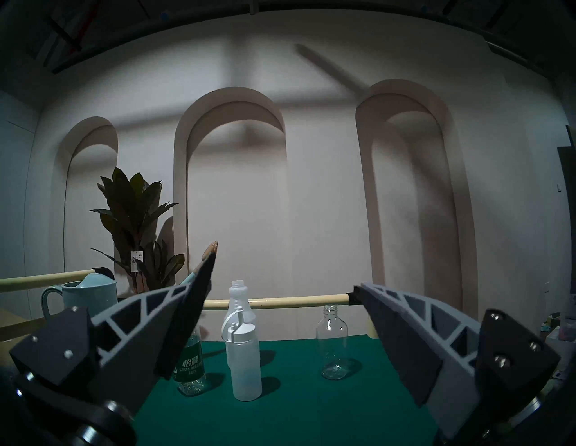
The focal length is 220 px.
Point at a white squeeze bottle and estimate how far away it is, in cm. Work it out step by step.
Pixel: (239, 335)
Endpoints: (227, 356), (259, 350)
Size in pixels = sqrt((259 - 227)**2 + (356 - 350)**2) = 33 px
Actual size ~ 5.4 cm
Distance = focal length * actual size / size in pixels = 220 * 5.4 / 33 = 36.0 cm
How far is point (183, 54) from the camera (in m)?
1.577
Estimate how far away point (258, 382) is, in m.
0.352
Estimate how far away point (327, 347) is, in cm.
39.2
